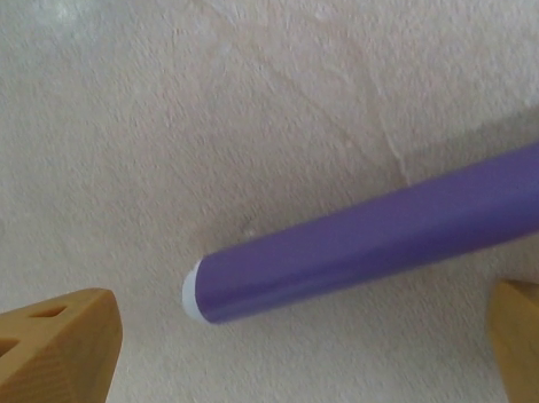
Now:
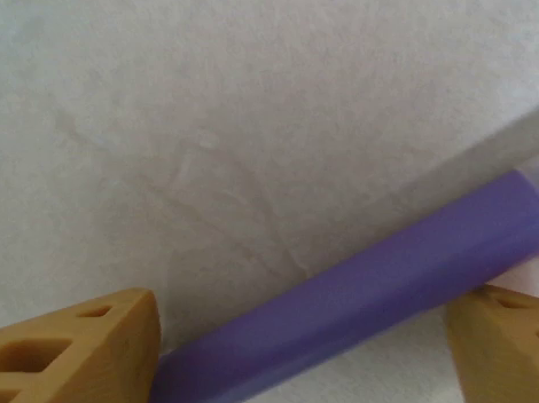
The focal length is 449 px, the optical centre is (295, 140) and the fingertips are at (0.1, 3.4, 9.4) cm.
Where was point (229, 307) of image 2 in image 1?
[317, 192]
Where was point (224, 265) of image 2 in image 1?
[318, 145]
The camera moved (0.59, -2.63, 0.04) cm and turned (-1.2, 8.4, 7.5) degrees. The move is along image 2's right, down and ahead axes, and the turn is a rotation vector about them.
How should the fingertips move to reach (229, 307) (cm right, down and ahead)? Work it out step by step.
Match in image 1: (317, 192)
Lens distortion: small
Corrected for the turn = (317, 192) rotated by (1.2, -8.4, -7.5) degrees = (257, 184)
Parallax in y = 184 - 307 = -123 px
Pixels from centre = 184 - 140 = 44 px
Depth = (focal length × move down - pixels from centre × move ahead) / parallax = (449 × (-2.63) - 44 × 0.04) / (-123) = (-1180.87 - 1.76) / (-123) = -1182.63 / (-123) = 9.6 cm
Right of the camera = (x - centre x) × depth / focal length = (229 - 295) × 9.6 / 449 = -1.4 cm
Down from the camera = (y - centre y) × depth / focal length = (307 - 140) × 9.6 / 449 = 3.6 cm
Offset = (right, down, depth) - fingertips = (-1.4, 3.6, 9.6) - (0.1, 3.4, 9.4) = (-1.5, 0.2, 0.2) cm
Is that point where the fingertips would close? yes
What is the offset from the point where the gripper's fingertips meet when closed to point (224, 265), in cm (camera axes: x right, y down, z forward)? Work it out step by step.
Match in image 1: (318, 145)
Lens distortion: small
Corrected for the turn = (318, 145) rotated by (1.2, -8.4, -7.5) degrees = (252, 137)
Parallax in y = 137 - 265 = -128 px
Pixels from centre = 137 - 140 = -3 px
Depth = (focal length × move down - pixels from centre × move ahead) / parallax = (449 × (-2.63) - (-3) × 0.04) / (-128) = (-1180.87 - (-0.12)) / (-128) = -1180.75 / (-128) = 9.2 cm
Right of the camera = (x - centre x) × depth / focal length = (224 - 295) × 9.2 / 449 = -1.5 cm
Down from the camera = (y - centre y) × depth / focal length = (265 - 140) × 9.2 / 449 = 2.6 cm
Offset = (right, down, depth) - fingertips = (-1.5, 2.6, 9.2) - (0.1, 3.4, 9.4) = (-1.6, -0.8, -0.2) cm
Is that point where the fingertips would close? yes
